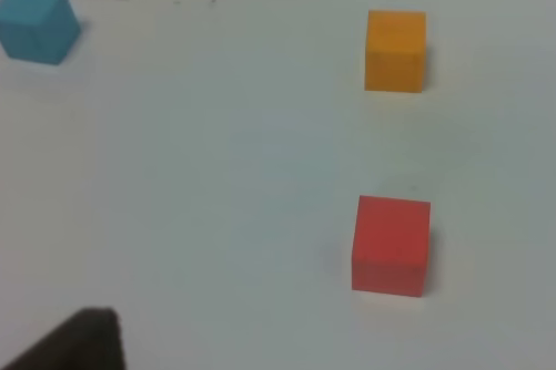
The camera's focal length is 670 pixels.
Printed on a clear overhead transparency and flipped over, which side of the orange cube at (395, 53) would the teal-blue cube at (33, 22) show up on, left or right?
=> Right.
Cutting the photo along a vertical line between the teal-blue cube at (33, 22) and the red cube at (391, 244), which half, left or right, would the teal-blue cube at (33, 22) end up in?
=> Left.
